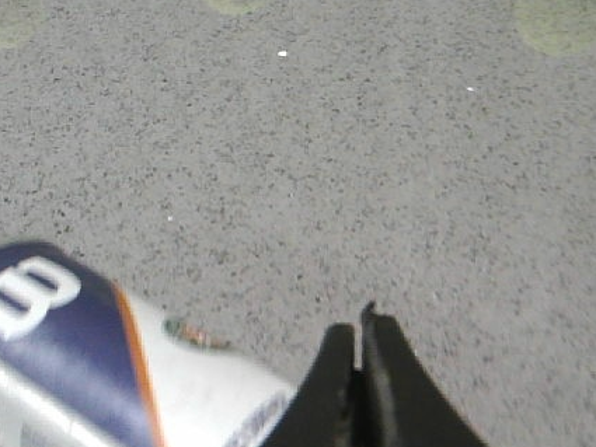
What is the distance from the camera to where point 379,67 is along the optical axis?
1.400ft

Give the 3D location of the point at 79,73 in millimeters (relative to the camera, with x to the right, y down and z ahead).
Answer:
(-141, -97, 456)

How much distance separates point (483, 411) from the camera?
0.288 m

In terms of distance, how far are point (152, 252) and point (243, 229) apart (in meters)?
0.047

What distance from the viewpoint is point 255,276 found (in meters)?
0.343

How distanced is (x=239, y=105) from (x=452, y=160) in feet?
0.443

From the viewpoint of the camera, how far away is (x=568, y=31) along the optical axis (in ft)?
1.401

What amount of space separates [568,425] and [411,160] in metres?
0.159

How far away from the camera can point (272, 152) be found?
39.3 centimetres

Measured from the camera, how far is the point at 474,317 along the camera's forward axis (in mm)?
314

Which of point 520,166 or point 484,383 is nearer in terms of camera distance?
point 484,383

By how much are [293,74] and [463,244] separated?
0.164 m

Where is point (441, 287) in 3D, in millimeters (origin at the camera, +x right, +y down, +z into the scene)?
(68, 31, 326)

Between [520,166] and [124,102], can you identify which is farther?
[124,102]

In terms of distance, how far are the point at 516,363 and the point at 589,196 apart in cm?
10.4

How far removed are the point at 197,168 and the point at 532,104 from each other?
0.645 feet

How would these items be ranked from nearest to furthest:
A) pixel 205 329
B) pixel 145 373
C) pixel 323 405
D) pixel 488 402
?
pixel 323 405 → pixel 145 373 → pixel 488 402 → pixel 205 329

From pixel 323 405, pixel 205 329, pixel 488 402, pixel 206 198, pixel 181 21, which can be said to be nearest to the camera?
pixel 323 405

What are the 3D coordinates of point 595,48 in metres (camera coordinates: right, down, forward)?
(0.185, -0.109, 0.414)

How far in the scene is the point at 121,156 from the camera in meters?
0.405

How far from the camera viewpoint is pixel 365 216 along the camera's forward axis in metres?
0.357

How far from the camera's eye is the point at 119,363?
202mm

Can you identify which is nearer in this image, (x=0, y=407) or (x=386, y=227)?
(x=0, y=407)
